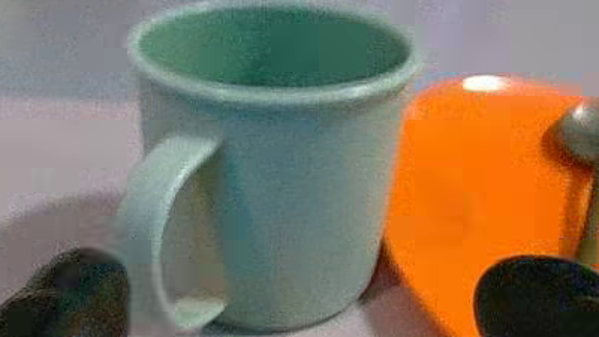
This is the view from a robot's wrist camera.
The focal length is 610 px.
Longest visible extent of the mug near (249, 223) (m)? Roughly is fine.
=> 0.11 m
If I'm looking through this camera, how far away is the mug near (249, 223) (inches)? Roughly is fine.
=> 6 in
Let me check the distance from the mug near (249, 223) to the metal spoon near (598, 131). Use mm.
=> 194 mm
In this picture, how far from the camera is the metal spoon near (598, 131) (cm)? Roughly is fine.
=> 27 cm
